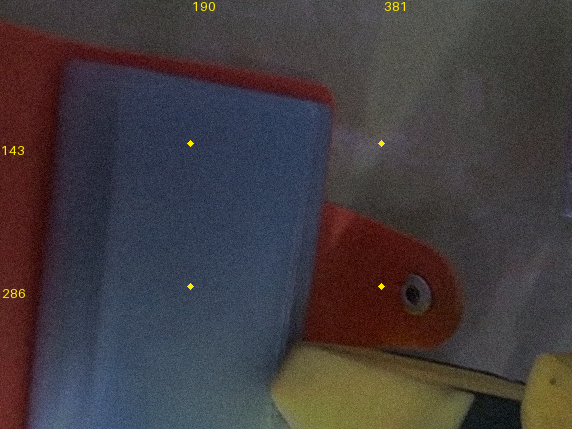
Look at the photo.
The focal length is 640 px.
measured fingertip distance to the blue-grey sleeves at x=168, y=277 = 27 mm
